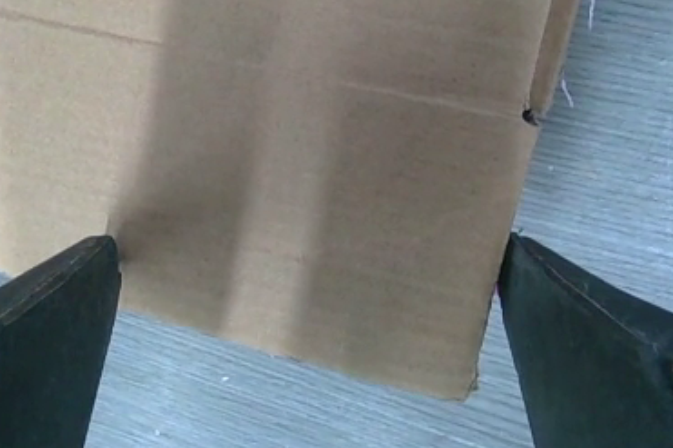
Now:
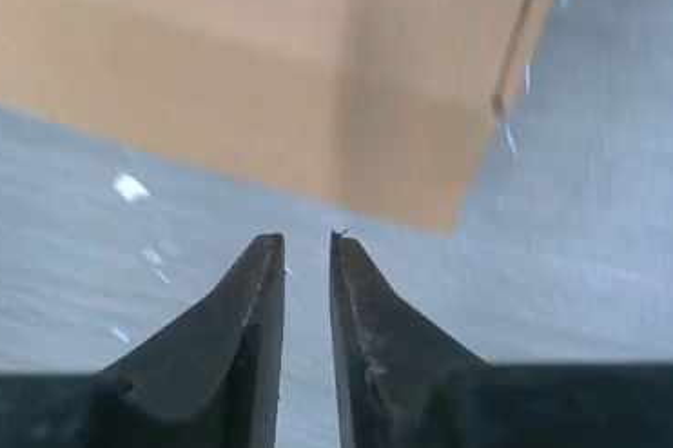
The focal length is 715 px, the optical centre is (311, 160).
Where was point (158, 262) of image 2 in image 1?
hidden
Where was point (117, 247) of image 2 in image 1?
hidden
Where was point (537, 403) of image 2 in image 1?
on the gripper
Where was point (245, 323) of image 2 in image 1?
on the gripper
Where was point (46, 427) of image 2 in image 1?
on the gripper
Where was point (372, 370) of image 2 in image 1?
on the gripper
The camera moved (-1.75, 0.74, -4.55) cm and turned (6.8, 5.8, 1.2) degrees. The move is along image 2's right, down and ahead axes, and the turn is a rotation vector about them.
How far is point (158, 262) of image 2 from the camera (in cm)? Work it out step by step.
In image 1: hidden, so can't triangulate
Depth by eye ~ 28.4 cm
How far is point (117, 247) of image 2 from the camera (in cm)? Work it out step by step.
In image 1: hidden, so can't triangulate
Depth by eye ~ 28.6 cm
